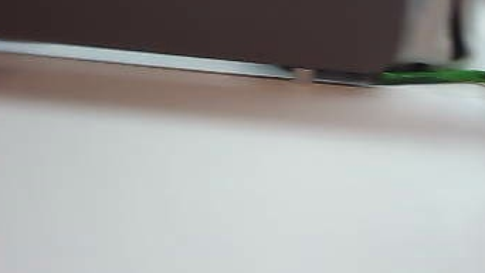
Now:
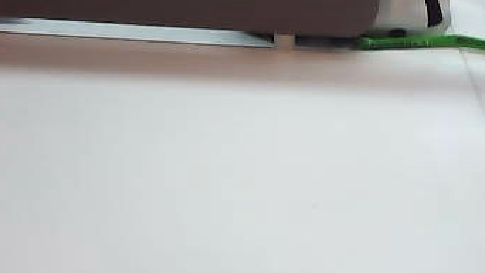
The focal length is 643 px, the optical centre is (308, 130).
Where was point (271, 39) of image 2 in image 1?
[292, 70]
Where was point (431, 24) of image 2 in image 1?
[454, 59]
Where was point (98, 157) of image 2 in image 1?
[112, 212]
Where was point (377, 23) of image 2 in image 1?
[399, 57]
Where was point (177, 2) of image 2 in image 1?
[198, 32]
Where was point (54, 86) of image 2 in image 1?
[74, 122]
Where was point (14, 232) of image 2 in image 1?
out of view
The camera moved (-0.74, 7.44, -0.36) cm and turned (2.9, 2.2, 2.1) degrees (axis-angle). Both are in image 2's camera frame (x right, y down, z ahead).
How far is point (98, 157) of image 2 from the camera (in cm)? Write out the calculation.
Match in image 1: (112, 212)
Lens distortion: small
Corrected for the turn = (112, 212) rotated by (-2.9, -2.2, -2.1) degrees = (87, 254)
Shift in y = 254 - 157 = 97 px
Pixels from centre = 254 - 130 = 124 px
Depth = (focal length × move down - pixels from centre × move ahead) / shift = (643 × 7.44 - 124 × (-0.36)) / 97 = (4783.92 - (-44.64)) / 97 = 4828.56 / 97 = 49.8 cm
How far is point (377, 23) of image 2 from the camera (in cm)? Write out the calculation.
Match in image 1: (399, 57)
Lens distortion: small
Corrected for the turn = (399, 57) rotated by (-2.9, -2.2, -2.1) degrees = (371, 87)
Shift in y = 87 - 23 = 64 px
Pixels from centre = 87 - 130 = -43 px
Depth = (focal length × move down - pixels from centre × move ahead) / shift = (643 × 7.44 - (-43) × (-0.36)) / 64 = (4783.92 - 15.48) / 64 = 4768.44 / 64 = 74.5 cm
